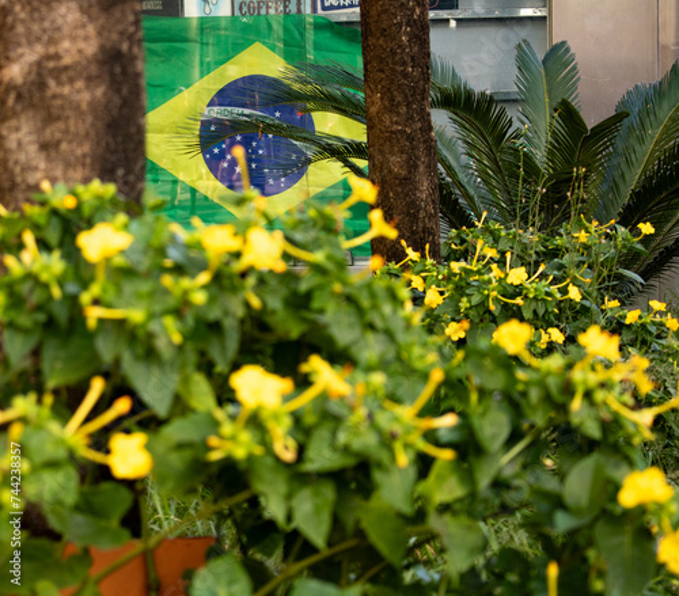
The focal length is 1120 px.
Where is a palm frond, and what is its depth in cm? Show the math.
Position in the image: (284, 131)
Endpoints: (179, 136), (367, 154)
Size in the image = sqrt((367 - 179)^2 + (154 - 136)^2) = 189 px
Real size: about 62.3 cm
Distance = focal length * real size / size in the image = 1120 * 62.3 / 189 = 369.2 cm
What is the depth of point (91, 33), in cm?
199.2
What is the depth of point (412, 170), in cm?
280.5
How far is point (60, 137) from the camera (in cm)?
199.3
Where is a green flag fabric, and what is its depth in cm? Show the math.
Position in the image: (227, 86)
Endpoints: (227, 18), (235, 216)
Size in the image = sqrt((235 - 227)^2 + (216 - 18)^2) = 198 px
Real size: about 73.2 cm
Distance = focal length * real size / size in the image = 1120 * 73.2 / 198 = 414.1 cm
